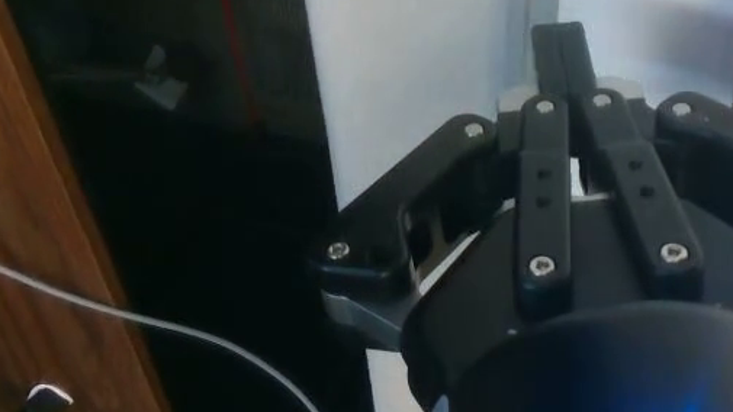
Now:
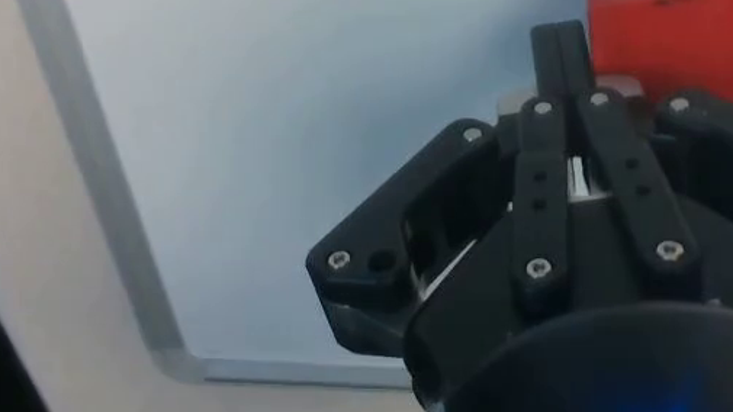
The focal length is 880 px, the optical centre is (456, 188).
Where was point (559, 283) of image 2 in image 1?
moved
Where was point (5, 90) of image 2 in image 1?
[445, 22]
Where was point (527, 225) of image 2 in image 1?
moved
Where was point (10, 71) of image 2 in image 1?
[460, 4]
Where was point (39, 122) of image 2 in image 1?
[469, 59]
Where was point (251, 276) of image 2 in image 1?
hidden
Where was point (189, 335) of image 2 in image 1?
hidden
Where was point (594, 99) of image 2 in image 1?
moved
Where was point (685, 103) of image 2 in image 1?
moved
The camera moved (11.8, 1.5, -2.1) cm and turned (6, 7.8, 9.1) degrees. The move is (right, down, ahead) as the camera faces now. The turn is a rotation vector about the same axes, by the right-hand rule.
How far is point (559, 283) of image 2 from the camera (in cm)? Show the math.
In image 1: it moved, so can't triangulate
Depth by eye ≈ 14.2 cm
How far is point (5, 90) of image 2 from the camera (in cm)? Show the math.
In image 1: (445, 22)
Lens distortion: small
Corrected for the turn = (445, 22) rotated by (-6, -7.8, -9.1) degrees = (307, 127)
Parallax in x = 307 − 5 = 302 px
Pixels from centre = 307 − 456 = -149 px
Depth = (focal length × move right − pixels from centre × move ahead) / parallax = (880 × 11.8 − (-149) × (-2.1)) / 302 = (10384 − 312.9) / 302 = 10071.1 / 302 = 33.3 cm
